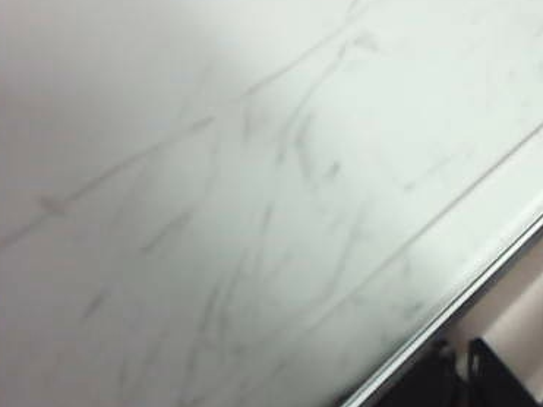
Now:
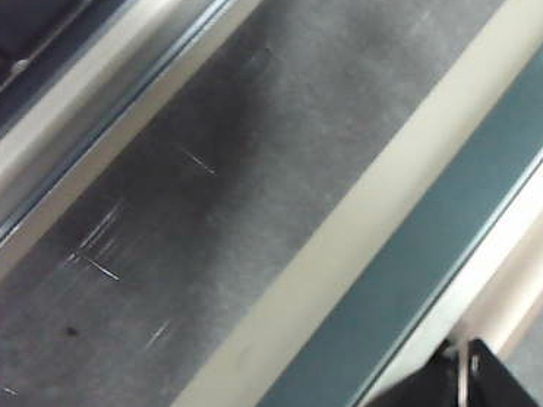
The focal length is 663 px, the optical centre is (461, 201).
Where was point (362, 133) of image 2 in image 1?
hidden
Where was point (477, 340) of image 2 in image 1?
on the gripper
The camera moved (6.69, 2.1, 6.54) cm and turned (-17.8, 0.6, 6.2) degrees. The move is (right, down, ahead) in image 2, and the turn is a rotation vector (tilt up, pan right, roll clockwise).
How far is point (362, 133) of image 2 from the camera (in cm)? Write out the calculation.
Same point in image 1: hidden, so can't triangulate
Depth by eye ≈ 27.0 cm
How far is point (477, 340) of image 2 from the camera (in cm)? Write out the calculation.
Same point in image 1: it moves with the camera, so can't triangulate
Depth by eye ≈ 11.9 cm
